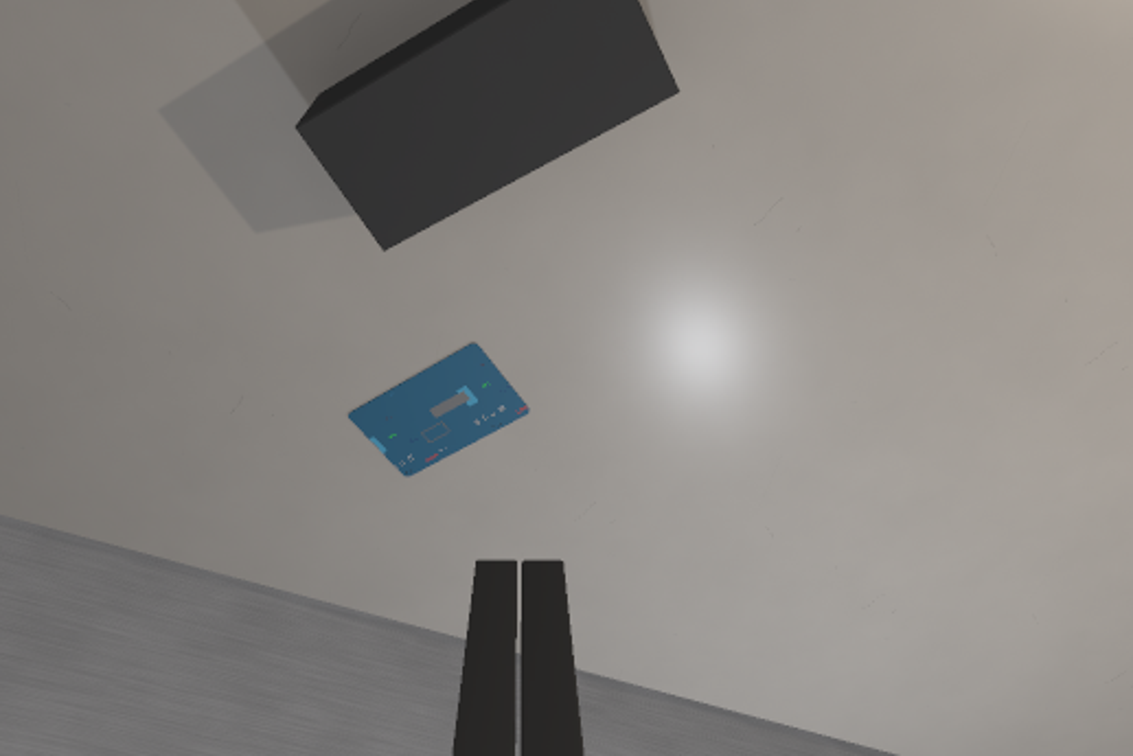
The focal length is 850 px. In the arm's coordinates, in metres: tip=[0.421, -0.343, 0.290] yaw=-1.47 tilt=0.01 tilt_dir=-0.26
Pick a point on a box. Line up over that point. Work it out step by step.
Box: at (487, 97)
Where the gripper would land: (520, 99)
Error right in the picture: about -0.013 m
Error up in the picture: about 0.001 m
Picture right, in the arm's axes = (cos(yaw), sin(yaw)) = (cos(-1.47), sin(-1.47)) = (0.101, -0.995)
Picture up, in the arm's axes = (-sin(yaw), cos(yaw)) = (0.995, 0.101)
Move = error right * picture right + error up * picture up = -0.013 * (0.101, -0.995) + 0.001 * (0.995, 0.101) = (0.000, 0.013) m
Goal = tip + move = (0.421, -0.343) + (0.000, 0.013) = (0.421, -0.330) m
Distance to move = sqrt(0.000^2 + 0.013^2) = 0.013 m
Lined up before moving (within 0.02 m)? 0.013 < 0.02, so yes
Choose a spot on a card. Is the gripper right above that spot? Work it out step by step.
Card: at (439, 410)
Where the gripper would land: (520, 99)
Error right in the picture: about -0.042 m
Error up in the picture: about -0.182 m
Picture right, in the arm's axes = (cos(yaw), sin(yaw)) = (cos(-1.47), sin(-1.47)) = (0.101, -0.995)
Picture up, in the arm's axes = (-sin(yaw), cos(yaw)) = (0.995, 0.101)
Move = error right * picture right + error up * picture up = -0.042 * (0.101, -0.995) + (-0.182) * (0.995, 0.101) = (-0.185, 0.023) m
Goal = tip + move = (0.421, -0.343) + (-0.185, 0.023) = (0.236, -0.320) m
Distance to move = sqrt((-0.185)^2 + 0.023^2) = 0.186 m
Lined up (within 0.02 m)? 0.186 >= 0.02, so no
